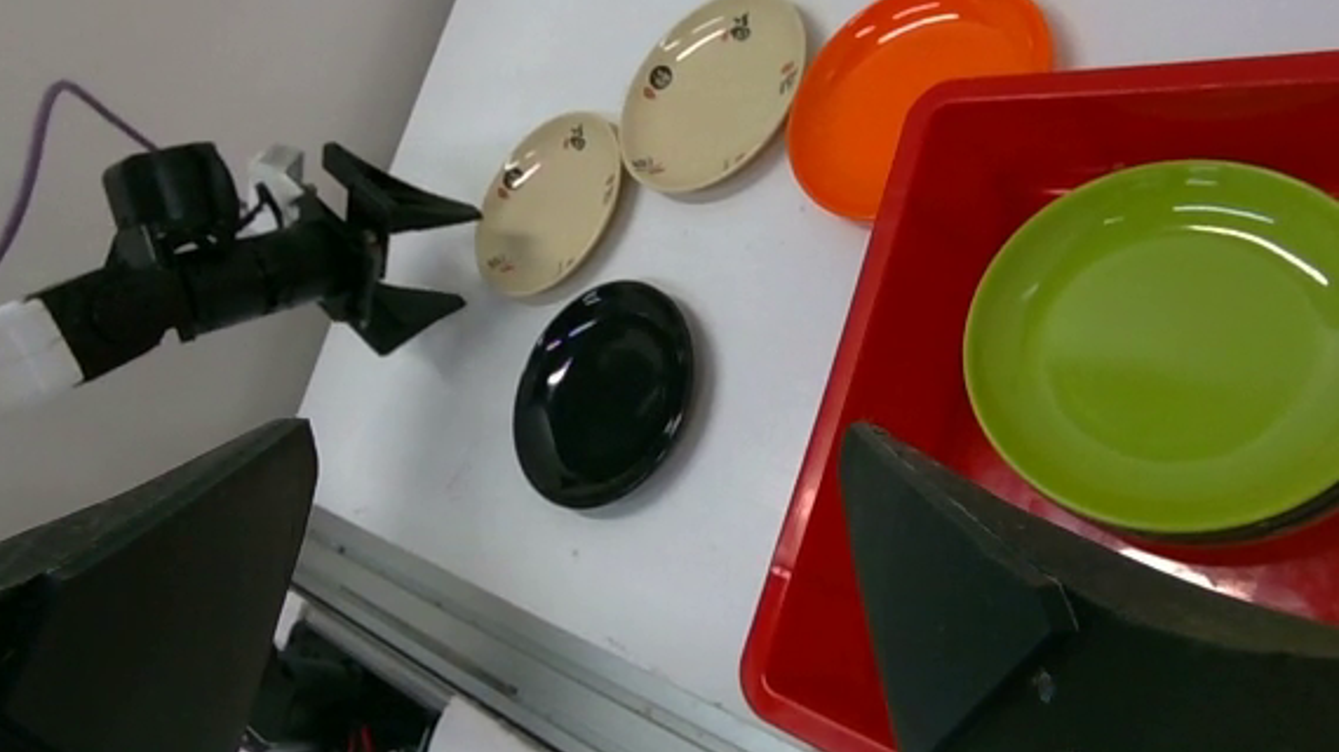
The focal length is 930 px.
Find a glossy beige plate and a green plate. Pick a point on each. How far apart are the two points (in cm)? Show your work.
Glossy beige plate: pixel (715, 88), depth ≈ 62.5 cm
Green plate: pixel (1154, 330), depth ≈ 36.9 cm
Gap across the image ≈ 21.9 cm
Depth gap = 62.5 - 36.9 = 25.6 cm
Total distance = sqrt(gap across the image^2 + depth gap^2) = sqrt(21.9^2 + 25.6^2) = 33.7 cm
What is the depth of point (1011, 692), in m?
0.083
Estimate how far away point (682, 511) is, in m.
0.529
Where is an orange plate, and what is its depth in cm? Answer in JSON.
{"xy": [966, 24], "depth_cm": 50.4}
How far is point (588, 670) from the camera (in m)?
0.539
